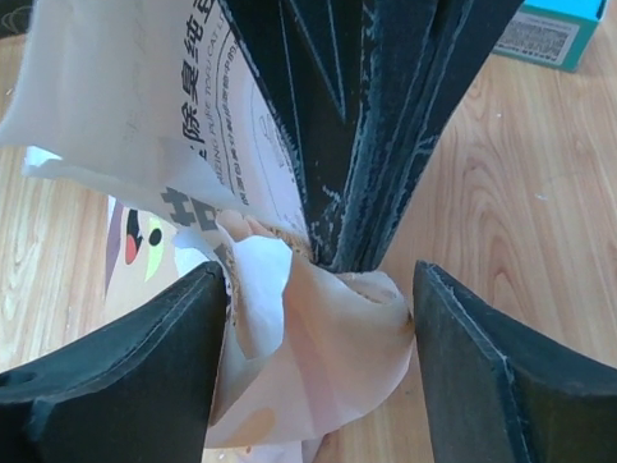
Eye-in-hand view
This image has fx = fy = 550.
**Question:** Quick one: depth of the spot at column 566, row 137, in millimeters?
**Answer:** around 353 mm

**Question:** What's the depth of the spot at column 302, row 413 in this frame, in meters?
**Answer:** around 0.150 m

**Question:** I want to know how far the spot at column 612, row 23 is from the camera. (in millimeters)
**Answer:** around 388 mm

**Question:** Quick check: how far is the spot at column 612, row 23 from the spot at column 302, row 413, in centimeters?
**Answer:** around 38.3 cm

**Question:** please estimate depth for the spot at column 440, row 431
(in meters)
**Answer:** around 0.114 m

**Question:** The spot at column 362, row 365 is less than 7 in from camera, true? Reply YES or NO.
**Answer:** YES

